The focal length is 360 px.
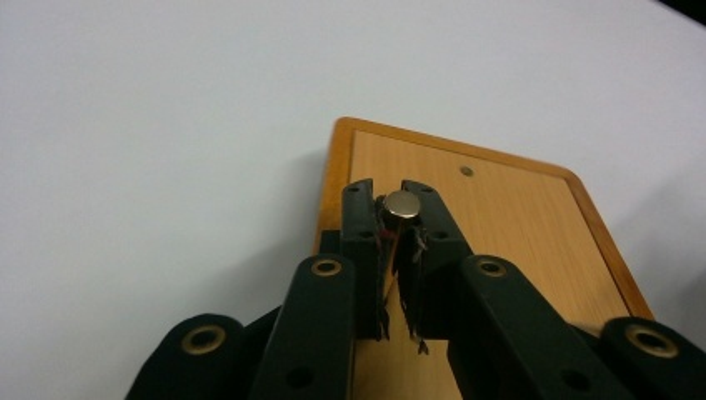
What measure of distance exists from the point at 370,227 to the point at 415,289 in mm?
17

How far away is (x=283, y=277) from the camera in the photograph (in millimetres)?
147

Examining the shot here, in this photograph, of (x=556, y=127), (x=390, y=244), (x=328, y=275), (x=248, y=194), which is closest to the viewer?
(x=328, y=275)

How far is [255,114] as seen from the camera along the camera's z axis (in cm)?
19.9

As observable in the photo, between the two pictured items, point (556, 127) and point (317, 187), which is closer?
point (317, 187)

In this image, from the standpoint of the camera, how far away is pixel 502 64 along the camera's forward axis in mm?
267

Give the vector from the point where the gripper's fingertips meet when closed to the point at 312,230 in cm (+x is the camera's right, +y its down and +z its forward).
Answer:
(-2.8, 0.6, 4.8)

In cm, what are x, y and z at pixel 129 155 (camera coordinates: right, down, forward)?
(-10.7, -2.1, 17.1)

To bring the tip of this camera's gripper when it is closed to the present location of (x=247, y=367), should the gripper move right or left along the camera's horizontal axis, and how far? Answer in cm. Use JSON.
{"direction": "left", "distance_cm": 2.7}

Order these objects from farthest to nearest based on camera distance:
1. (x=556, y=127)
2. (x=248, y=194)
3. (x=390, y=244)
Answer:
(x=556, y=127) > (x=248, y=194) > (x=390, y=244)

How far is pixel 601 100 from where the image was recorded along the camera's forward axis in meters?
0.26

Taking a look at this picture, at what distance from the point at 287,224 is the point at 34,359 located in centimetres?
9.7

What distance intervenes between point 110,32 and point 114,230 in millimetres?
149

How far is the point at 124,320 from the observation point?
0.423 ft

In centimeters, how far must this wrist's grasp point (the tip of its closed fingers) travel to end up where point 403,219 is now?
2.6

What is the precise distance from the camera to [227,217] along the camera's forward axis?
0.16 metres

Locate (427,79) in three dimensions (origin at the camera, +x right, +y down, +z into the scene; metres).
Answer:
(0.049, -0.081, 0.241)

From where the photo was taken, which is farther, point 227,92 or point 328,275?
point 227,92

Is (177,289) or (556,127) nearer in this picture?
(177,289)

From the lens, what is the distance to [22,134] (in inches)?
6.69

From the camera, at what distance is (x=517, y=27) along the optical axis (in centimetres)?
30.4

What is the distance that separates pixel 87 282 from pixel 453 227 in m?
0.14

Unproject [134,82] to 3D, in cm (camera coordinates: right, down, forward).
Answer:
(-12.2, -6.6, 20.0)

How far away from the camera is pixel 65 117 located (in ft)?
0.59

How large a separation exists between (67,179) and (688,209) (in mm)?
323

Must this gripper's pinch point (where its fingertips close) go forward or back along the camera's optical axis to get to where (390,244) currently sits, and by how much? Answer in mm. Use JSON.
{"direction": "back", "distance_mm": 23}
